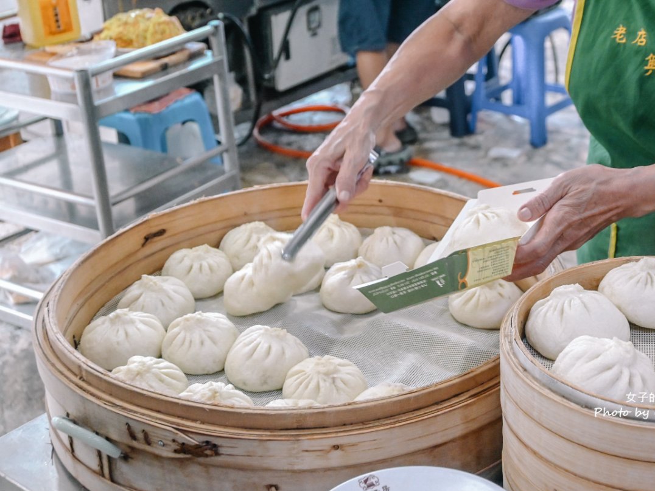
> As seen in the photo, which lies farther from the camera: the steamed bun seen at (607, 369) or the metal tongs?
metal tongs
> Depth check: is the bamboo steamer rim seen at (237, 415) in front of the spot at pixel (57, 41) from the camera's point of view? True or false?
true
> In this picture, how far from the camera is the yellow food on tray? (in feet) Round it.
8
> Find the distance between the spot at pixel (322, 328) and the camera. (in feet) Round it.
5
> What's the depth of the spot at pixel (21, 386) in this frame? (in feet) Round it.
8
